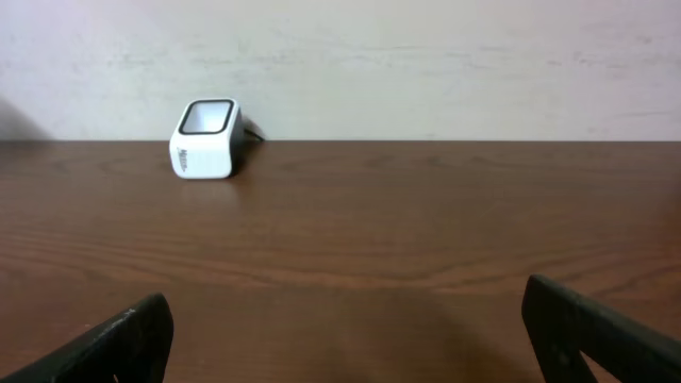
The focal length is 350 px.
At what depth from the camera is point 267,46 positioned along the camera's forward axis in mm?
540

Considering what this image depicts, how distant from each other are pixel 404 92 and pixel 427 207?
22.3cm

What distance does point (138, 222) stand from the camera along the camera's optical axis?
0.41 metres

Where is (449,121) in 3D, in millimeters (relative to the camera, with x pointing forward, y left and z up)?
(575, -187, 114)

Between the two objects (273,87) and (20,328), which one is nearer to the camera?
(20,328)

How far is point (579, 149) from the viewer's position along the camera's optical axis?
556 mm

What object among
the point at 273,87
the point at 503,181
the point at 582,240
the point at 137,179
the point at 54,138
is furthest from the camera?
the point at 54,138

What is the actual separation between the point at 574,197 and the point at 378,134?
0.30 m

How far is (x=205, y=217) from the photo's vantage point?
0.42 metres

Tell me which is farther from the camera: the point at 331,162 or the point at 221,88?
the point at 221,88

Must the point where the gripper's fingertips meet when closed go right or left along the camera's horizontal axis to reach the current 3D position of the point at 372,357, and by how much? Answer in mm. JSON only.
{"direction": "right", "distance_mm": 27}

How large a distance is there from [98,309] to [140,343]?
294mm

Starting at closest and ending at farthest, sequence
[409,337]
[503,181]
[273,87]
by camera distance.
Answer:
[409,337]
[503,181]
[273,87]

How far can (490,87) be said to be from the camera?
54.1 centimetres

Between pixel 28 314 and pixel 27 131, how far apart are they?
1.750 ft

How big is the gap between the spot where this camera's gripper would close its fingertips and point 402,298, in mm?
227

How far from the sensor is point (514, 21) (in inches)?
19.39

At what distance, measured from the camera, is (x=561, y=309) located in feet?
0.26

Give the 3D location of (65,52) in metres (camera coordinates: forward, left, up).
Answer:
(0.576, 0.458, 0.232)

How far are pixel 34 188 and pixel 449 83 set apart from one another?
640 mm

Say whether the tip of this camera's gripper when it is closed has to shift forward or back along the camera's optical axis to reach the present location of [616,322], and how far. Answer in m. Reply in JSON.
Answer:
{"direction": "back", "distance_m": 0.030}

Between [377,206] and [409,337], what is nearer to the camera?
[409,337]

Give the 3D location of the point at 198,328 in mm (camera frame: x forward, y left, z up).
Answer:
(285, 115, -115)

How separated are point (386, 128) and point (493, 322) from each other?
37.9 centimetres

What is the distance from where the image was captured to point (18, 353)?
0.884 ft

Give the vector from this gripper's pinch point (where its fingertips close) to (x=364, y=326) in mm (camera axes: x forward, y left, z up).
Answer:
(187, -22, -76)

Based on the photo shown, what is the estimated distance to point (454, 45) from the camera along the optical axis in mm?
515
